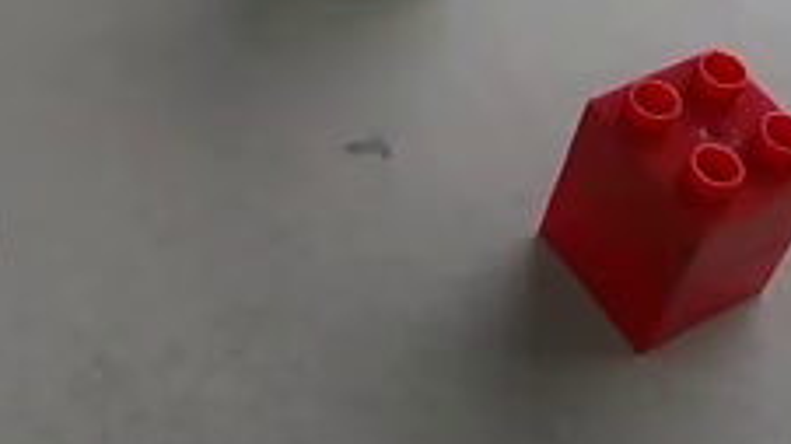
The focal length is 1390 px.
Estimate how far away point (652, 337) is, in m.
0.234
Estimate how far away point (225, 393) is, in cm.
22.7
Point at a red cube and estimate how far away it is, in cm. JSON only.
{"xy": [687, 190], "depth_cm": 21.4}
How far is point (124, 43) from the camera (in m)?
0.279
